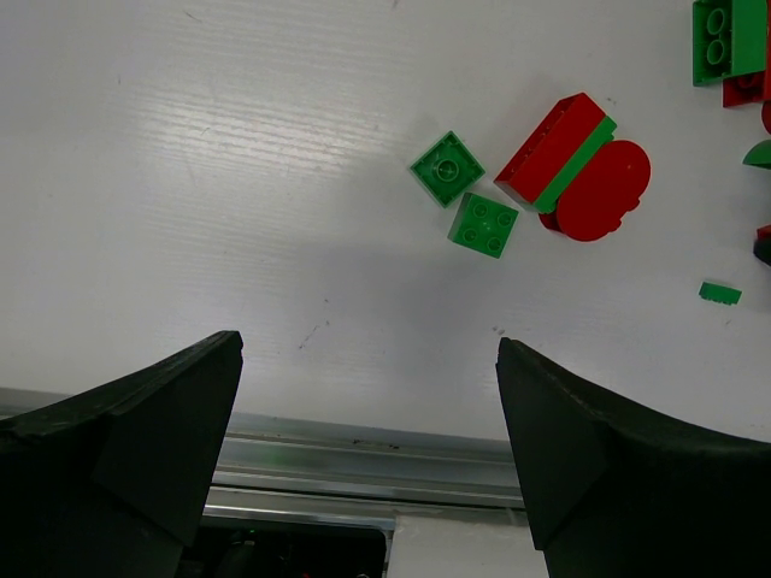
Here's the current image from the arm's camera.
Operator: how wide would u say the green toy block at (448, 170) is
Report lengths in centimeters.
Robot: Around 3 cm, I'd say.
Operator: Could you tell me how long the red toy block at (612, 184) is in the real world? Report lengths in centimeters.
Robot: It measures roughly 6 cm.
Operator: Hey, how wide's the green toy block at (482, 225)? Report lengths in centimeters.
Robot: Close to 3 cm.
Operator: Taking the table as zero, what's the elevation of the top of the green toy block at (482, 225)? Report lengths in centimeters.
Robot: Its top is 2 cm up.
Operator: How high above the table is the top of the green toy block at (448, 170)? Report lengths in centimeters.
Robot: It reaches 2 cm.
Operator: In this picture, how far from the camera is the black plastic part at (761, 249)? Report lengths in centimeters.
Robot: The camera is 31 cm from the black plastic part at (761, 249).
